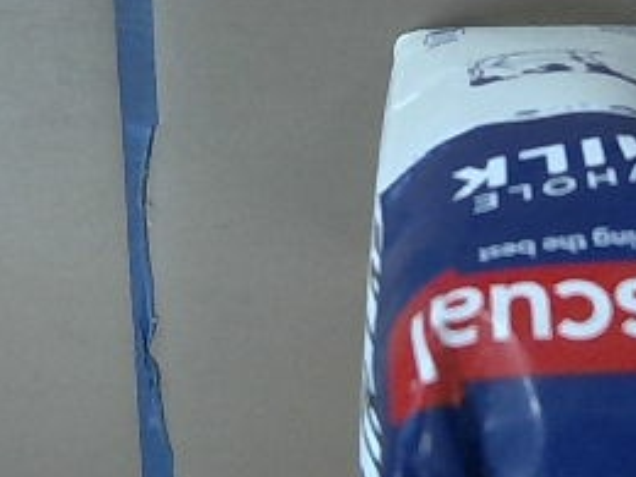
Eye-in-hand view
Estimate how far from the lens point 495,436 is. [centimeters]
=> About 13.5 centimeters from the camera.
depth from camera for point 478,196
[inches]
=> About 6.5 inches from the camera.
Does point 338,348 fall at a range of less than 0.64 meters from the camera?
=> yes
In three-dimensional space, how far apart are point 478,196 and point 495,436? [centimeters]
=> roughly 4.2 centimeters
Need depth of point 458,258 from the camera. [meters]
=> Depth: 0.152 meters.
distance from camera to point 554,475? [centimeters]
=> 13.2 centimeters, roughly.
